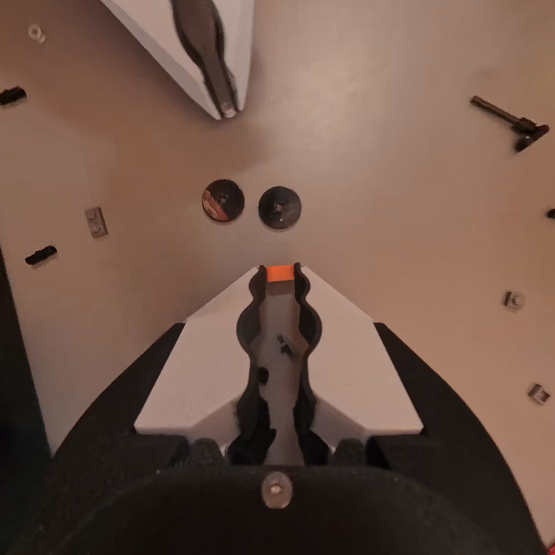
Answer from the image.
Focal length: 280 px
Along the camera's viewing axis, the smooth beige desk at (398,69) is 16.5 centimeters out.
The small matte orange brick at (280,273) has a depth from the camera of 15.0 centimeters.
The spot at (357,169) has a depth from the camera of 16.2 centimeters.
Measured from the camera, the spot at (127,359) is 16.0 centimeters away.
